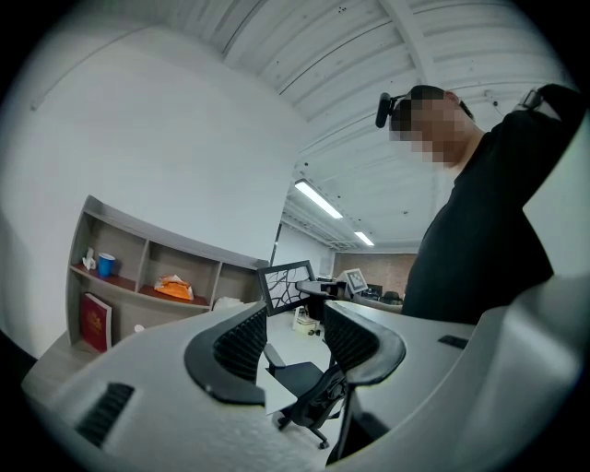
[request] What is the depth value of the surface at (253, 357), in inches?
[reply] 3.4 inches
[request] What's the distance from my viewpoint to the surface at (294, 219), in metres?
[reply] 4.054 metres
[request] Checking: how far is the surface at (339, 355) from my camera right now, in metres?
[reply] 0.084 metres
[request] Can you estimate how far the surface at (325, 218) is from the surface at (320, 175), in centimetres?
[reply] 155.8 centimetres
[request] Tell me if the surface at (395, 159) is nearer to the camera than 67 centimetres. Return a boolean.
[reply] false
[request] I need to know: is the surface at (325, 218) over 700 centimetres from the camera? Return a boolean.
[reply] false
